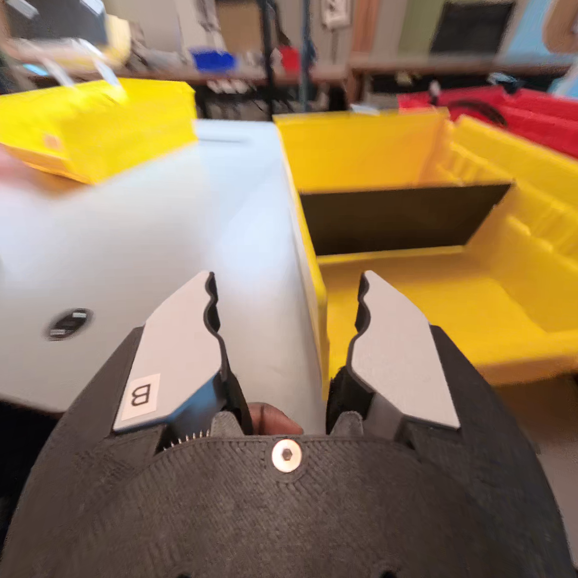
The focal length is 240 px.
[request] Guess how far point column 371, row 348 is from the lens. Measure in centimeters.
[reply] Around 7.9 cm.
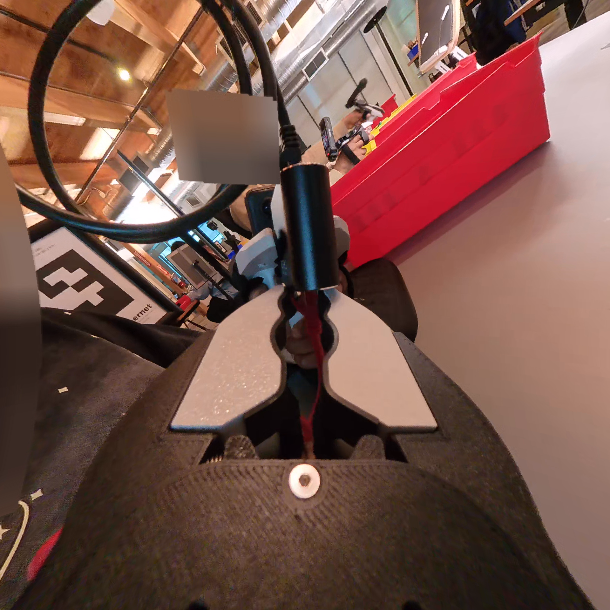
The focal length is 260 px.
[request] Guess how far point column 528, row 221 is from the lens. Measure in centimeters.
[reply] Around 22.6 cm.
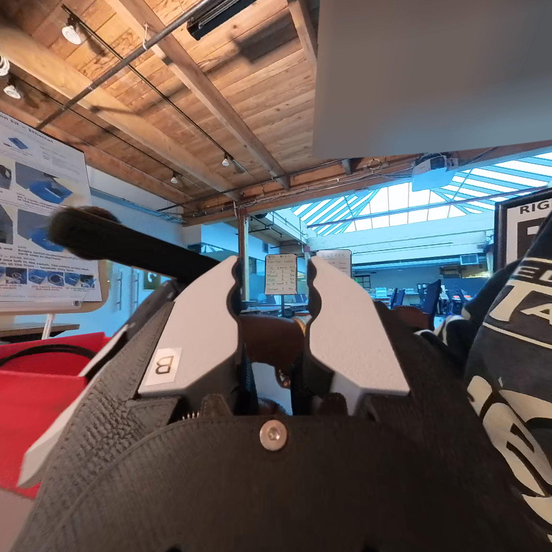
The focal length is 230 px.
[request] Guess how far point column 326, row 188 is from the lens. Measure in centimeters.
[reply] Around 458.9 cm.
